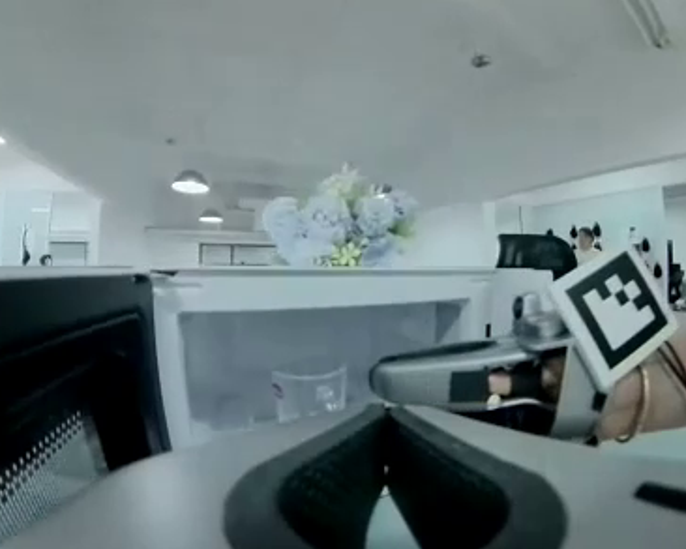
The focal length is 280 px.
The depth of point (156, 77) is 2910 mm.
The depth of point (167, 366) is 193 mm.
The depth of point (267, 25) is 2391 mm.
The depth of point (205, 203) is 6598 mm.
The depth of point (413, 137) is 4693 mm.
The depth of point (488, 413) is 157 mm.
